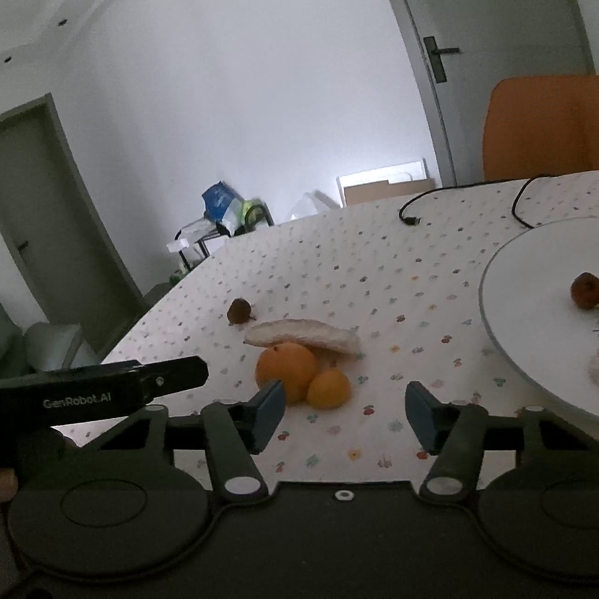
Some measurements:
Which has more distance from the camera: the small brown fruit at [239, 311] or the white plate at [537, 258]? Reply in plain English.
Depth comparison of the white plate at [537, 258] and the small brown fruit at [239, 311]: the farther is the small brown fruit.
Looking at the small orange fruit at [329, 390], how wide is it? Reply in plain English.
From the image, the width of the small orange fruit at [329, 390] is estimated at 0.029 m.
